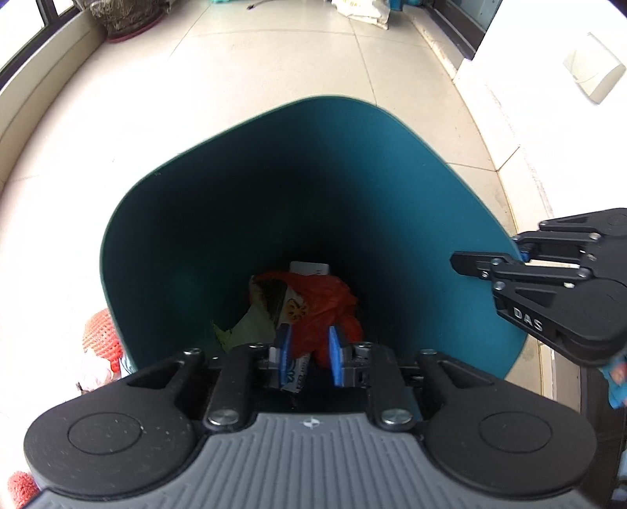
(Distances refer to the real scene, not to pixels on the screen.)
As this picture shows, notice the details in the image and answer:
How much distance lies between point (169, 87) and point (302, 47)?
0.378 meters

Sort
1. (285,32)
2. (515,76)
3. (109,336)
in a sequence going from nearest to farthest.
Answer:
(109,336), (515,76), (285,32)

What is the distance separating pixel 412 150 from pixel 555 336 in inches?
5.73

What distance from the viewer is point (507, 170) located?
1.678 feet

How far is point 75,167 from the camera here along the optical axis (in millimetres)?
455

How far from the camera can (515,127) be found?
0.474m

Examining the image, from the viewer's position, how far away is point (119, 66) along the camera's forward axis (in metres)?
0.601

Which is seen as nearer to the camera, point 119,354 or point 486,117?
point 119,354

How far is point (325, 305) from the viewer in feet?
1.058

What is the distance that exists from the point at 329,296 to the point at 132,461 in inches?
11.64

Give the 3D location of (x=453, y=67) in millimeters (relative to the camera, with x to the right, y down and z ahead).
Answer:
(414, -563, 646)

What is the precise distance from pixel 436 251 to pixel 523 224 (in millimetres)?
427

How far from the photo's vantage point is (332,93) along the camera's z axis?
1.899 feet

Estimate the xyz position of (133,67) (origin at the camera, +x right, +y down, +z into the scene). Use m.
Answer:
(-0.531, -0.567, 0.596)

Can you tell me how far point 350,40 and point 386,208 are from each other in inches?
30.38

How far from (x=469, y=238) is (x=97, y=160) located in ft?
2.167

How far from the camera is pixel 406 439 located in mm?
51

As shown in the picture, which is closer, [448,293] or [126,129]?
[448,293]

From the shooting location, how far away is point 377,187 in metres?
0.229

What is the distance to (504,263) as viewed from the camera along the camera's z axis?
148 millimetres

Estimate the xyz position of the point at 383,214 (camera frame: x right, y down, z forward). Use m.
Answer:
(0.060, -0.038, 0.245)

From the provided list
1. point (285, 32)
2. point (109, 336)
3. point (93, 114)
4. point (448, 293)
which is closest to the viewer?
point (448, 293)

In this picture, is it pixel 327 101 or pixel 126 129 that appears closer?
pixel 327 101
